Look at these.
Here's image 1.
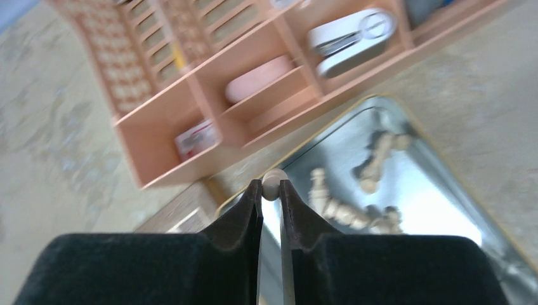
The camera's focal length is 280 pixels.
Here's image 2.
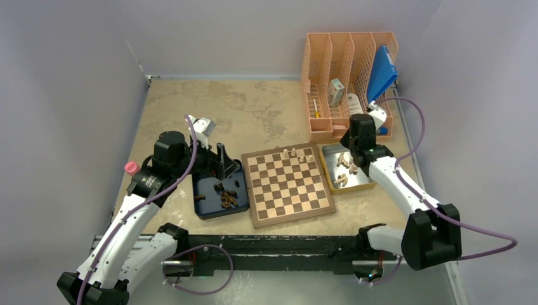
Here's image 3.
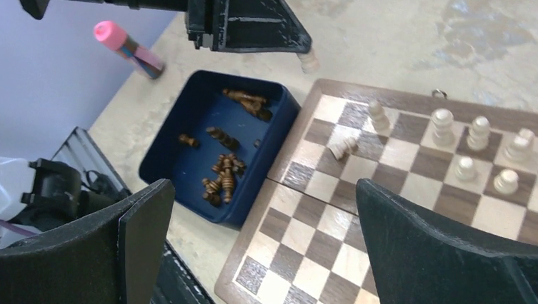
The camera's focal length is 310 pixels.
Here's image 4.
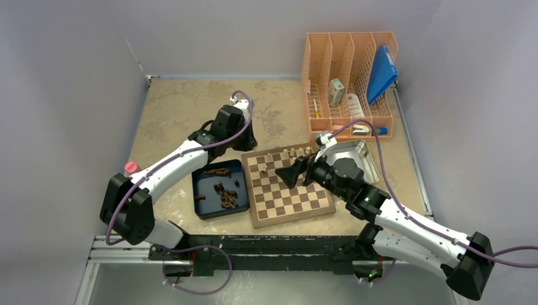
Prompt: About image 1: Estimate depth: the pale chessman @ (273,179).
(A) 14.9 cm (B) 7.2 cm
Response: A

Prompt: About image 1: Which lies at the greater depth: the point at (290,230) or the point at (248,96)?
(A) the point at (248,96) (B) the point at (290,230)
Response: A

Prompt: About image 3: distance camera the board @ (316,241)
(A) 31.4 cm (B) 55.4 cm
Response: A

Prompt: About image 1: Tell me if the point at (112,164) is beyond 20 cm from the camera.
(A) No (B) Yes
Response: B

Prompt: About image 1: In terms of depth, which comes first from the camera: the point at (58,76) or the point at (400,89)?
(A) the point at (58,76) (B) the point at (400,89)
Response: B

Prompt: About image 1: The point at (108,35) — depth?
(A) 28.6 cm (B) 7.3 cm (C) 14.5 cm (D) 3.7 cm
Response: A

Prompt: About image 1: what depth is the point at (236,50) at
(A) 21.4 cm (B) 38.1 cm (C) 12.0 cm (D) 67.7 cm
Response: A

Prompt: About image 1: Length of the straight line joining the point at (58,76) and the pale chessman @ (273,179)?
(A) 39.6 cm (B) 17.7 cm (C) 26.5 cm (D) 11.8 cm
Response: A

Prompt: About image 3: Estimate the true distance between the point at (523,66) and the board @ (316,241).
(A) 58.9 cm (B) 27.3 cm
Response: B

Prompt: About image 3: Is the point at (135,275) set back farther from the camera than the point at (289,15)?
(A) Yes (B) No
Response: B

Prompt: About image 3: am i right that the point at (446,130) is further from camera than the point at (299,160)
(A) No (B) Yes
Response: A

